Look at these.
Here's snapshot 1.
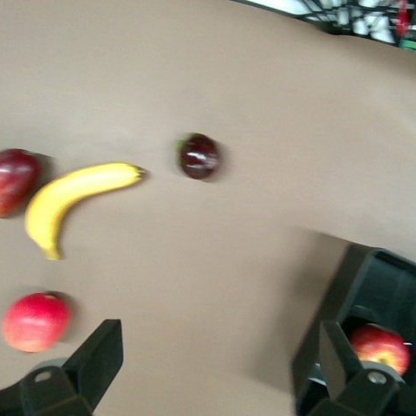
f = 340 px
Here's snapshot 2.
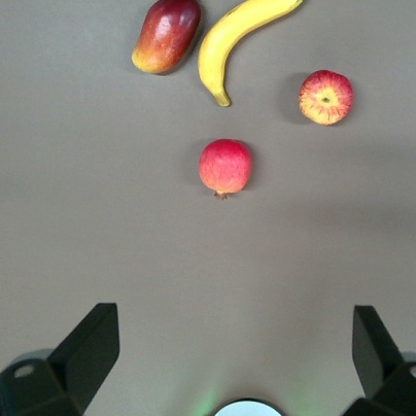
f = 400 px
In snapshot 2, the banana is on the right.
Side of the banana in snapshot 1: left.
